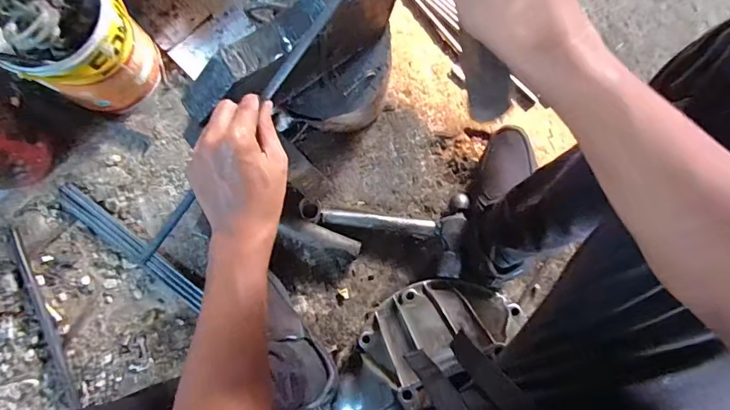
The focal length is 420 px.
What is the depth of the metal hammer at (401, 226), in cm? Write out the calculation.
Edges: (300, 213), (469, 205)
Physical size across the line of sight ≈ 28.4 cm
Size in the image = √((469 - 300)² + (213 - 205)²) = 169 px
Distance from the camera = focal length · physical size / size in the image = 420 · 28.4 / 169 = 70.6 cm
